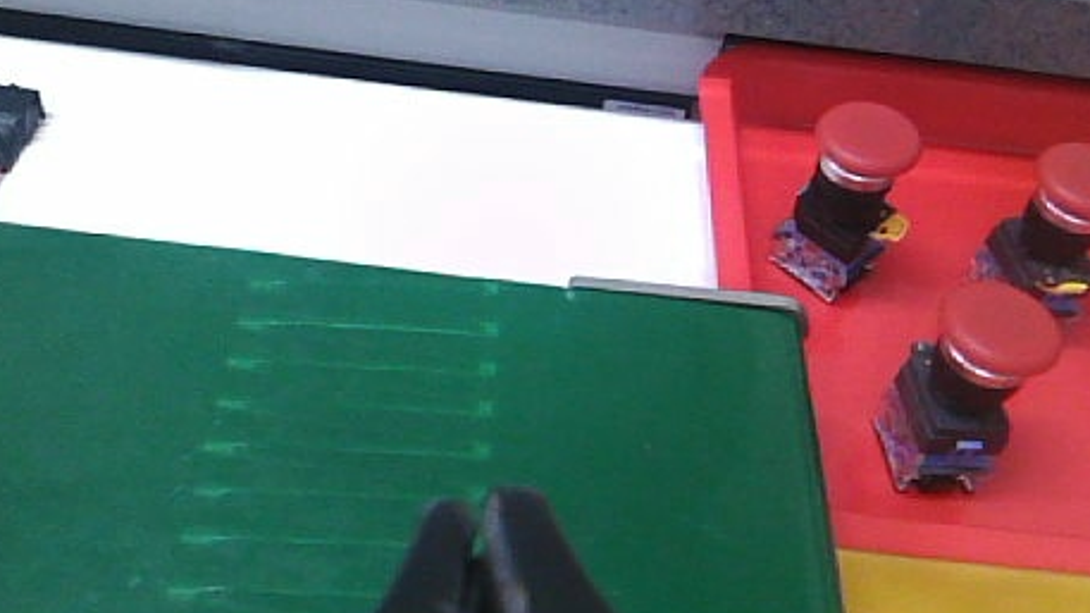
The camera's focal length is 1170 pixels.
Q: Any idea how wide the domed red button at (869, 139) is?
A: 1.4 inches
